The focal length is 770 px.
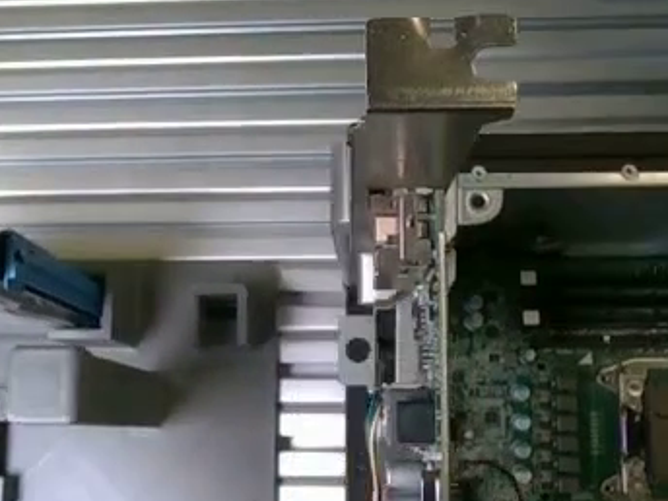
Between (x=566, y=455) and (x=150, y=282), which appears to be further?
(x=150, y=282)

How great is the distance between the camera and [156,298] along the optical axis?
0.43 metres

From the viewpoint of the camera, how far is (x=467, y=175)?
0.861 feet

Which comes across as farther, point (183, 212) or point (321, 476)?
point (183, 212)

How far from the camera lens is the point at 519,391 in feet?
1.25

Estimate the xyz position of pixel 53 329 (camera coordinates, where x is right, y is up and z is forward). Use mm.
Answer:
(-142, -40, 385)

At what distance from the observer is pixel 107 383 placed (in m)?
0.32

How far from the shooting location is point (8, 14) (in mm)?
481

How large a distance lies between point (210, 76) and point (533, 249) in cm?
21.4

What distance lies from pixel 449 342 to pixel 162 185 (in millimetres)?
188

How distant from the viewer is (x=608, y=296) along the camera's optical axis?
395 millimetres

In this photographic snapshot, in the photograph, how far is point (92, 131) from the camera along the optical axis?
462mm

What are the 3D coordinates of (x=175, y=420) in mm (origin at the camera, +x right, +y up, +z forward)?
(-87, -93, 410)

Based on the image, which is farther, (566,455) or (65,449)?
(65,449)

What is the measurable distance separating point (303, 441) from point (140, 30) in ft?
0.86

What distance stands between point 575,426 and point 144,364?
232mm

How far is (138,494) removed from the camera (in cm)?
40.2

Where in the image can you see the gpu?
[399,428]
